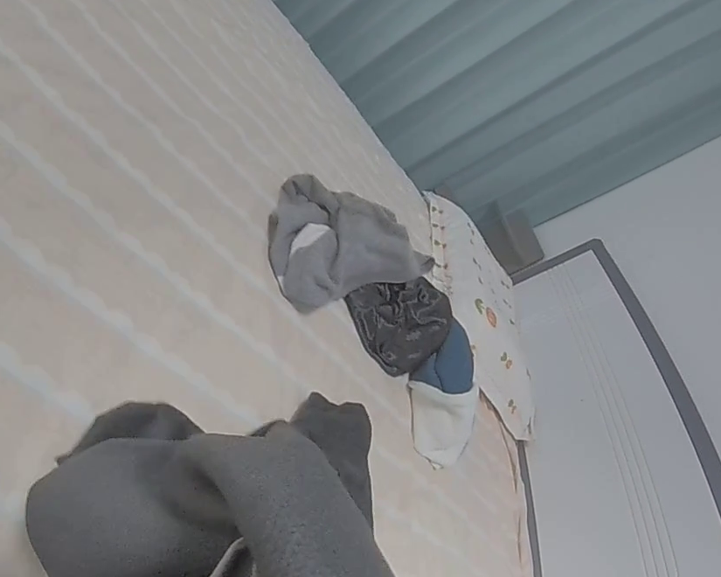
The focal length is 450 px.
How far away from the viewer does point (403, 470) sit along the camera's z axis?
0.581 m

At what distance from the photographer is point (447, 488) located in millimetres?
675

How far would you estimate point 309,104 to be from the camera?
3.052 ft

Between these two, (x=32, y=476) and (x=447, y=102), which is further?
(x=447, y=102)

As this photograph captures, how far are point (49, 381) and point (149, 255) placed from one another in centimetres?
15.1

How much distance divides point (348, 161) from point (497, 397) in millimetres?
639

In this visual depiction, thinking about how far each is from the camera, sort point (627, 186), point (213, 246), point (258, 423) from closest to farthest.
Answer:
point (258, 423), point (213, 246), point (627, 186)

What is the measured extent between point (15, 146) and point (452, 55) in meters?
1.482

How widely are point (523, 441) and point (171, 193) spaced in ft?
3.422

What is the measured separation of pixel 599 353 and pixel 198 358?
114.7 cm

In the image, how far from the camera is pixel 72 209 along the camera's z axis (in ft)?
1.015

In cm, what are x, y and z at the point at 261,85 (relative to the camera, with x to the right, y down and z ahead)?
(-16.7, -36.4, 75.5)

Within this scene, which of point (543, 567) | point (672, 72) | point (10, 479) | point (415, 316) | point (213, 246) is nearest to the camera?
point (10, 479)

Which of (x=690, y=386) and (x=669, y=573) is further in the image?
(x=690, y=386)

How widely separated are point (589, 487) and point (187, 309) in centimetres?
96.9

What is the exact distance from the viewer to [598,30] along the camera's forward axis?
136.4cm

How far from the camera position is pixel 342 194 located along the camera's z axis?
663 mm

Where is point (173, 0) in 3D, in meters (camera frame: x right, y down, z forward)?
(-0.282, -0.465, 0.610)

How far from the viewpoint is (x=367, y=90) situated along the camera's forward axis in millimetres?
1547

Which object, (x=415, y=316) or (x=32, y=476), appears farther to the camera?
(x=415, y=316)

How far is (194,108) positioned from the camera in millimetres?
528

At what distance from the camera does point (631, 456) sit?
3.030 feet

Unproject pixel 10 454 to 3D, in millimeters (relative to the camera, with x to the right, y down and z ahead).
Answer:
(-197, 95, 200)
